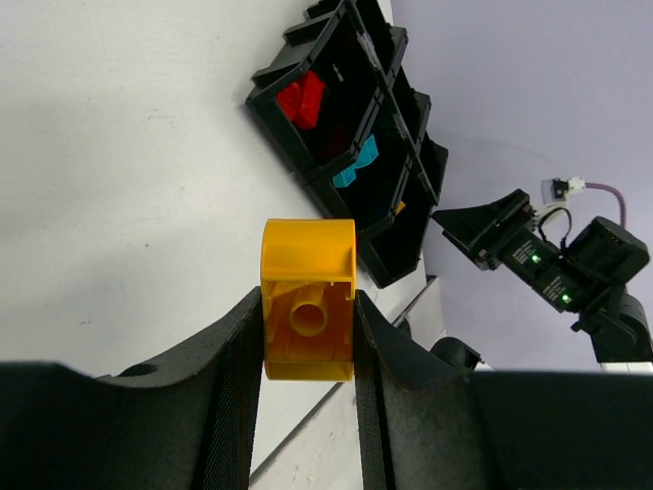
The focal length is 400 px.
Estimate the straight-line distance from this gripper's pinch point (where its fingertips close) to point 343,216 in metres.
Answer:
0.388

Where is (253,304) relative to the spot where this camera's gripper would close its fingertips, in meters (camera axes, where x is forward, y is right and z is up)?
(-0.025, -0.016, 0.000)

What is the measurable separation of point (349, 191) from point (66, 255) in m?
0.399

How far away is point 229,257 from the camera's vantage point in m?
0.416

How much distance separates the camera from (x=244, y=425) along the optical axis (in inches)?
4.16

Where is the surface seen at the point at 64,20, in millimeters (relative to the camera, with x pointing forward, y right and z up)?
(288, -190, 165)

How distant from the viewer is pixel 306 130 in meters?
0.513

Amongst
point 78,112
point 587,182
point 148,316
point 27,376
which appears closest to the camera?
point 27,376

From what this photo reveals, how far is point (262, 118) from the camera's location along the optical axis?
41.6cm

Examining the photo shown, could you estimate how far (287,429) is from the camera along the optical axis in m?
0.489

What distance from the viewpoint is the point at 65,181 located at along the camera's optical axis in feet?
0.946

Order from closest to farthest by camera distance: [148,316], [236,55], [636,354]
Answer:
[148,316] < [236,55] < [636,354]

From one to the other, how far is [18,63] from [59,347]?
0.197m

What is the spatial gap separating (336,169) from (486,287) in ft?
1.763

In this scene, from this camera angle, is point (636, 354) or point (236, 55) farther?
point (636, 354)

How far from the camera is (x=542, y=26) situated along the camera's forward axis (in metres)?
0.647

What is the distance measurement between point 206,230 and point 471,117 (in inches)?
22.91

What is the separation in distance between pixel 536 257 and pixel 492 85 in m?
0.377

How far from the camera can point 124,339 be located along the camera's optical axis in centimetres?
32.5

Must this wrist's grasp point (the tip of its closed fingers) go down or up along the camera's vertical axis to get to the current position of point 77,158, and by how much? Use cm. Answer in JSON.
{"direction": "up", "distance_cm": 8.4}

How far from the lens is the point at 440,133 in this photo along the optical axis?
79.6 centimetres

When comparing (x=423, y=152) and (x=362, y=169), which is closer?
(x=362, y=169)

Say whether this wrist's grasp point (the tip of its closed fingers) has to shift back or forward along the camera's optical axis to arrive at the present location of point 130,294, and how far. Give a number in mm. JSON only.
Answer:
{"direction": "forward", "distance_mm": 179}

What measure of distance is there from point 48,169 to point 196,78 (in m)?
0.166

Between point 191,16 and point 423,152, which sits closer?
point 191,16

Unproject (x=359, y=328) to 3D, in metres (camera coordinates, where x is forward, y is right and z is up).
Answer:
(0.111, 0.010, -0.022)

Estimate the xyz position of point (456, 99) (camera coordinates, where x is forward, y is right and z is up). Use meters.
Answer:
(0.757, 0.251, 0.282)
